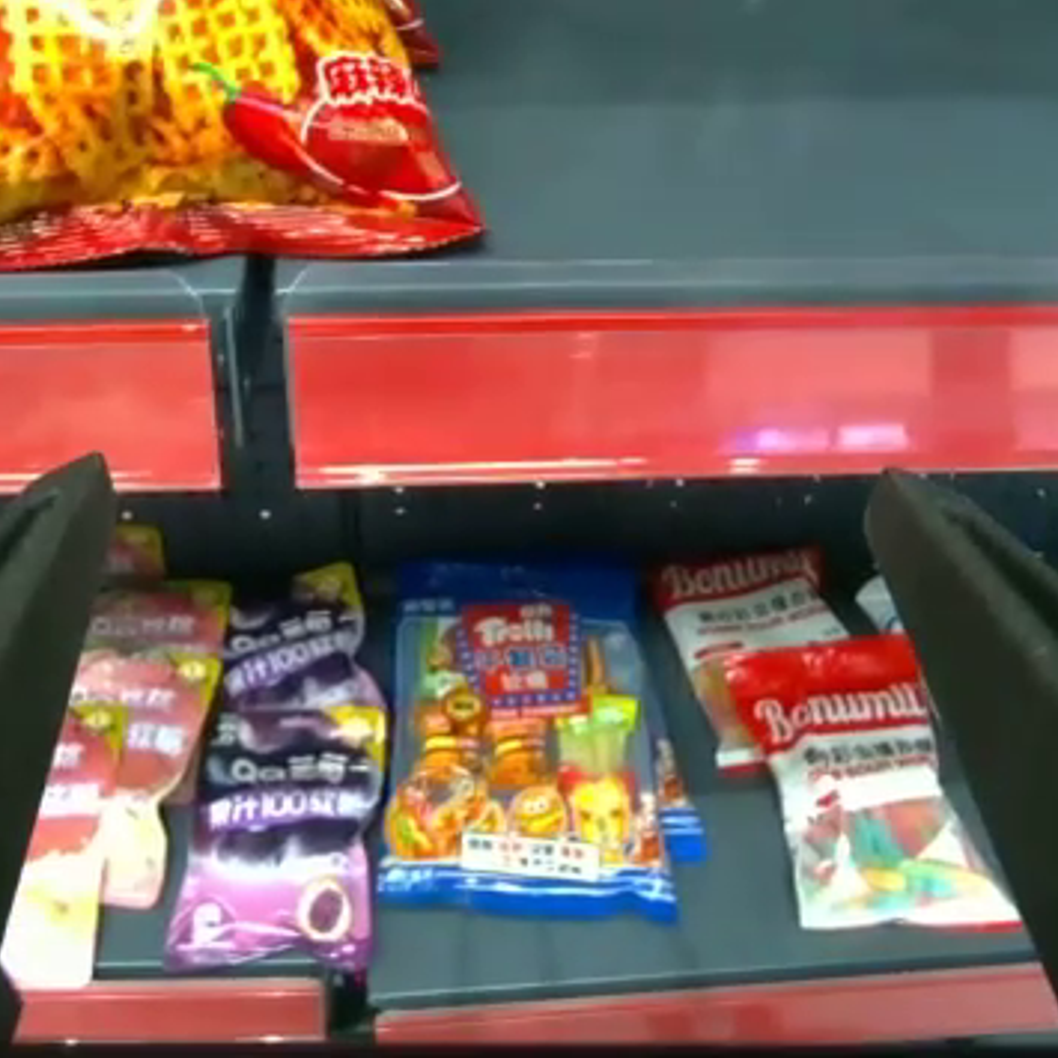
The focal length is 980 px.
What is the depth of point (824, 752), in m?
0.538
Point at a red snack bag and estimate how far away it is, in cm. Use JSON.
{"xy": [832, 701], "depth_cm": 55.7}
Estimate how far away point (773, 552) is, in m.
0.643
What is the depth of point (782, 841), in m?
0.534
